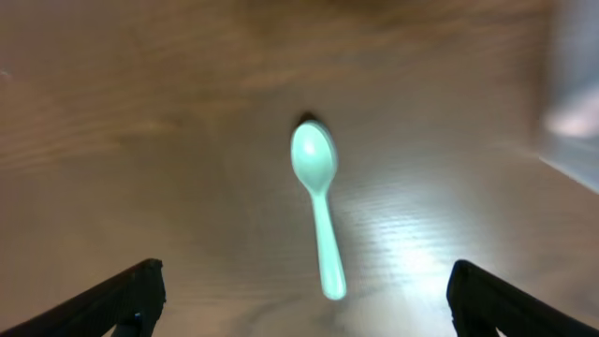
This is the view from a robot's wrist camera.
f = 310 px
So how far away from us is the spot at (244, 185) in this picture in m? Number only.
0.263
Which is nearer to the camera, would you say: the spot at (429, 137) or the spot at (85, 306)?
spot at (85, 306)
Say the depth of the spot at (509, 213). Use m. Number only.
0.235
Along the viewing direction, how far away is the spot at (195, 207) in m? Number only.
0.277
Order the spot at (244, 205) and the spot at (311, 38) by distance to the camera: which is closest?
spot at (311, 38)
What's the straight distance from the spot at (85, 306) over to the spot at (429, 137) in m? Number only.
0.223
